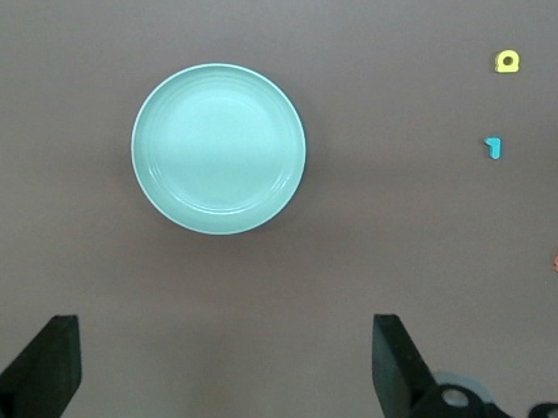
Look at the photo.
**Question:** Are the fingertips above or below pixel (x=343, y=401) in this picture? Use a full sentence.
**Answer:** The fingertips appear above pixel (x=343, y=401) in the picture.

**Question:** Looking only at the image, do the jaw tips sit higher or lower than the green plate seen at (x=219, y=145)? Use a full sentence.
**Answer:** The jaw tips are lower in the image.

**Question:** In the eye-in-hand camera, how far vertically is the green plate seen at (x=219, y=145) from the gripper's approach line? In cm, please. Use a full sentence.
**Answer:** For the arm to point straight at the green plate seen at (x=219, y=145), its up/down shift in the gripper's own frame is 1.6 cm up.

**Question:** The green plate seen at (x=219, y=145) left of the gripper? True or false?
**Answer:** true

